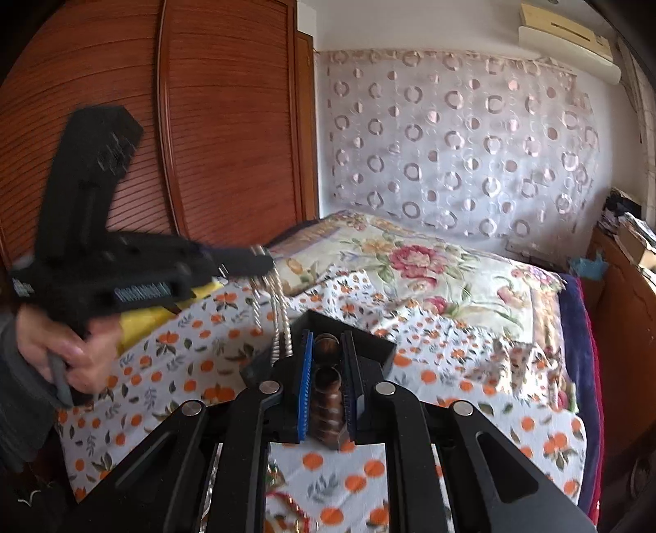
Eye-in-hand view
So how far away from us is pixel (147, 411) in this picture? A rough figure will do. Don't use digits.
twenty-four centimetres
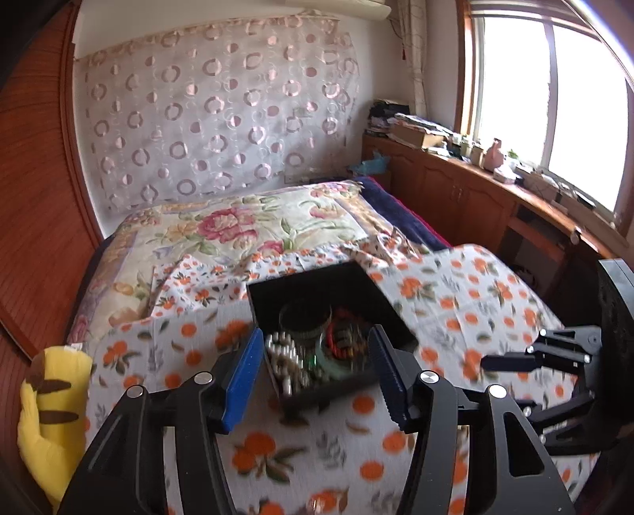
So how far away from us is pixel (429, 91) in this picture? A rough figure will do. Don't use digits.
one hundred fifty-three centimetres
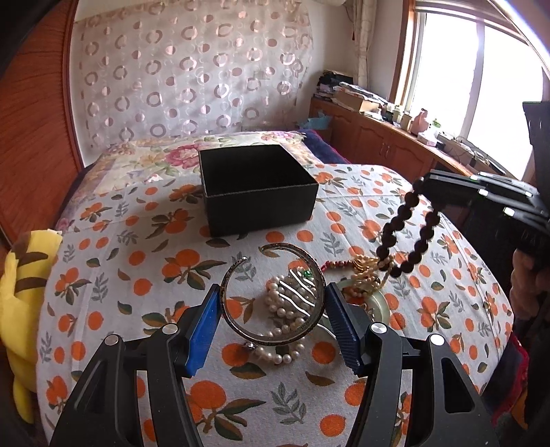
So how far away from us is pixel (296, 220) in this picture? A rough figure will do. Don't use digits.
twenty-six centimetres
